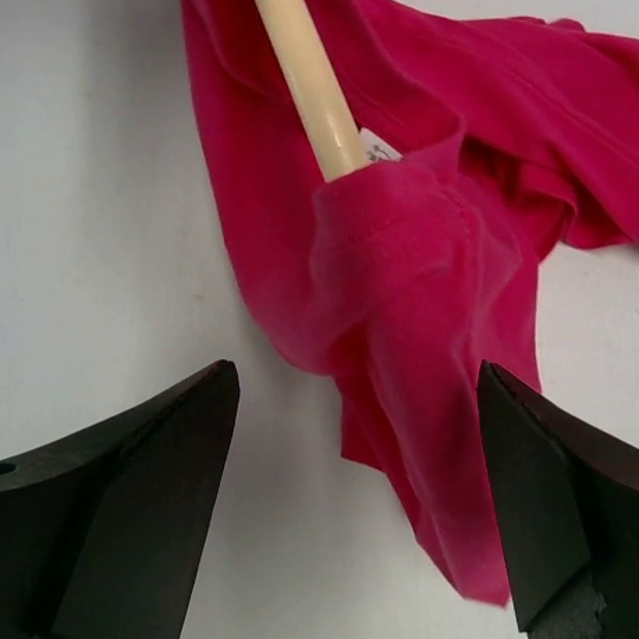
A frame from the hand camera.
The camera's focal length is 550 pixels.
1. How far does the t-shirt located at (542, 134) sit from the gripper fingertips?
0.195 metres
